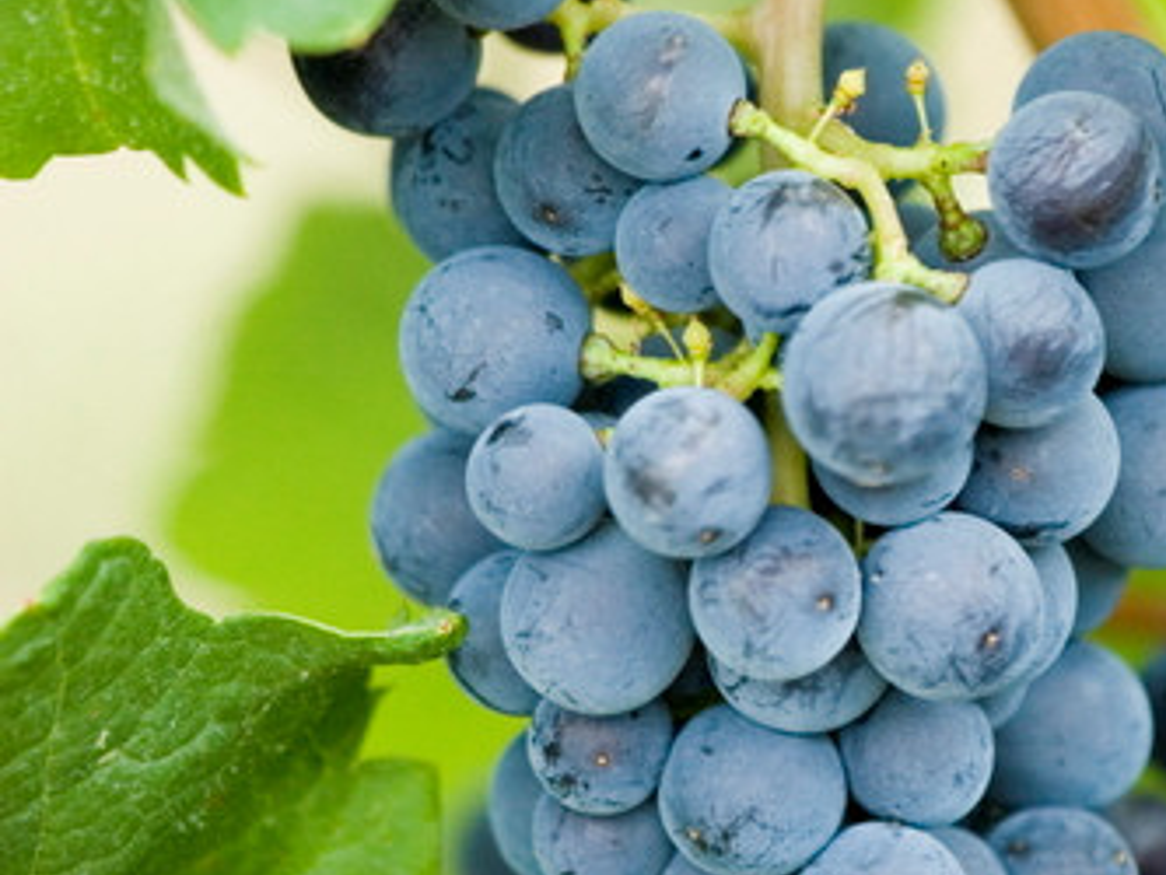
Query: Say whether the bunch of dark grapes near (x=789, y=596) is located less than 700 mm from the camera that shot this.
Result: yes
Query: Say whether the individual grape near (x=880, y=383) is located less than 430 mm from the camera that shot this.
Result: yes
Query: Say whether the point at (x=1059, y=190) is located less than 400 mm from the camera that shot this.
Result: yes
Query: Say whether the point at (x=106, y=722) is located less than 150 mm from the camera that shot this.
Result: no
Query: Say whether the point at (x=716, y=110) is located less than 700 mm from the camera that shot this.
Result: yes
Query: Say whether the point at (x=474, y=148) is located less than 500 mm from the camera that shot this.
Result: yes
